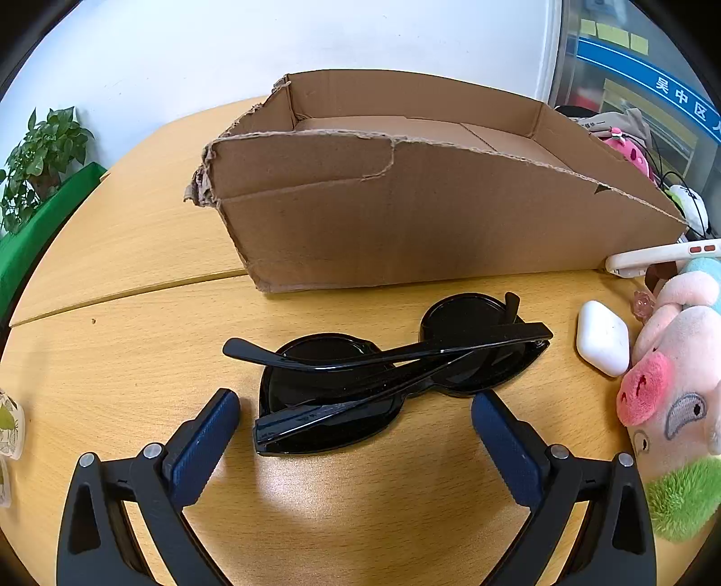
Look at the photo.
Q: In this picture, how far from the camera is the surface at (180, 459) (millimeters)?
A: 60
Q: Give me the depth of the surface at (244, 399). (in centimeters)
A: 11.2
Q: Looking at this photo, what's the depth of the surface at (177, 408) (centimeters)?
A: 10.7
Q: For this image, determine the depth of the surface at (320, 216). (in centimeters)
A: 9.7
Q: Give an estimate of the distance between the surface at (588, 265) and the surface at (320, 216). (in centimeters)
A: 19.7
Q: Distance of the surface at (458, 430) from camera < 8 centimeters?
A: no
